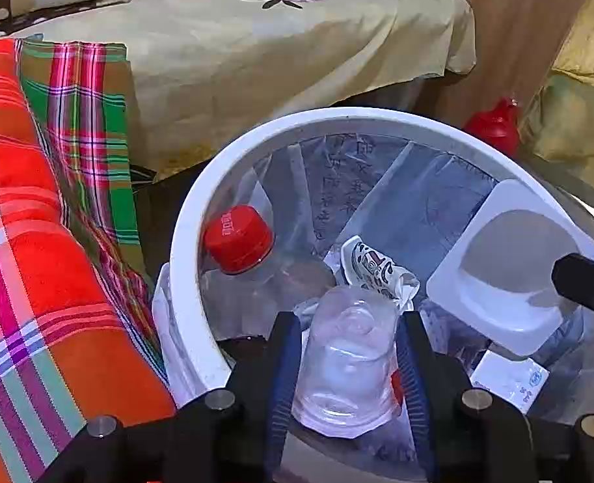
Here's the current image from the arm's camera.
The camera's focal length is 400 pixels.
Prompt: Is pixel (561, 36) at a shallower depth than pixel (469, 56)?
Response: yes

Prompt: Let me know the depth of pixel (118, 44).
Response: Pixel (118, 44) has a depth from the camera of 36.8 centimeters.

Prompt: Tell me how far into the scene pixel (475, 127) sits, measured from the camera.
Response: Pixel (475, 127) sits 82.2 centimeters from the camera.

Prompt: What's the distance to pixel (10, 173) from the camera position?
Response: Pixel (10, 173) appears at a camera distance of 16.4 centimeters.

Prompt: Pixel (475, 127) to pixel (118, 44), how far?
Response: A straight line from pixel (475, 127) to pixel (118, 44) would be 75.9 centimeters long.

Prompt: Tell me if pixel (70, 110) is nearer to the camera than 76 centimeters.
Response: yes

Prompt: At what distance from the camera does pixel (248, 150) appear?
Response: The z-distance from the camera to pixel (248, 150) is 19.6 centimeters.

